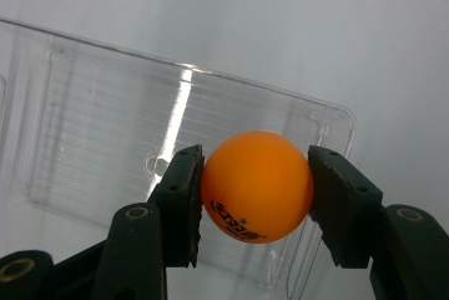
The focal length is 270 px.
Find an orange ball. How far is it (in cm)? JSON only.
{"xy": [256, 180], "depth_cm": 7.3}
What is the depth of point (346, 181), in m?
0.07
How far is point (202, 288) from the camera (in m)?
0.25
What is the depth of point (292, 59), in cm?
21.4
